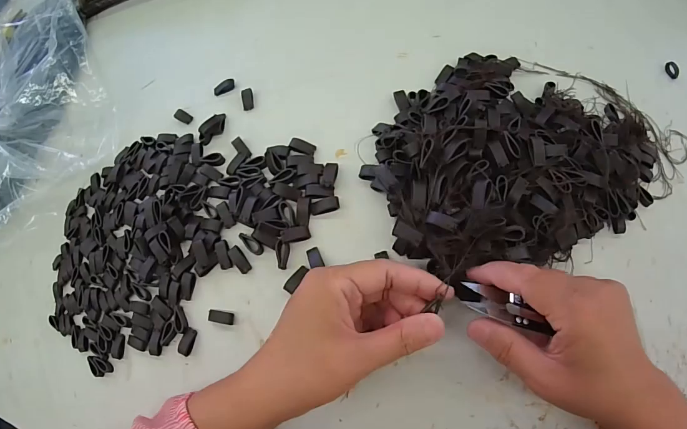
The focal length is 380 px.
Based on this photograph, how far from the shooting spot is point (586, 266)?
256 mm

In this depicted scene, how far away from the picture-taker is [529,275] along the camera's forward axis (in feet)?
0.65

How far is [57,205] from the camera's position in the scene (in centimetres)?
35.0

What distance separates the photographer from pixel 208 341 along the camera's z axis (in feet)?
0.93

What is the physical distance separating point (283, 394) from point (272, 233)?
0.444 feet

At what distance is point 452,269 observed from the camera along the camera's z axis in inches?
9.13

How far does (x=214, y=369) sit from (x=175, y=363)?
0.04 meters

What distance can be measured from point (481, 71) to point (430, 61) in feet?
0.17

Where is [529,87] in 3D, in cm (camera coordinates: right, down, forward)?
(16.5, -12.1, 30.7)

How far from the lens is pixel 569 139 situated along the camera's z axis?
0.832ft

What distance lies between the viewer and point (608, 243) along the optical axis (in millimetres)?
259

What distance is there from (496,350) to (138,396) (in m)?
0.29

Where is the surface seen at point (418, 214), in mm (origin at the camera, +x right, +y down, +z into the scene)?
(51, 0, 262)

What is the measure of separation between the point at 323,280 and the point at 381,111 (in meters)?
0.18

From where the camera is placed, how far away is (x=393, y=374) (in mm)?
255

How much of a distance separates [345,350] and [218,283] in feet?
0.48

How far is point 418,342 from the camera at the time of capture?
205mm

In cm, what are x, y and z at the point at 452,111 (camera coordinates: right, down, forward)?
(8.5, -8.4, 29.0)
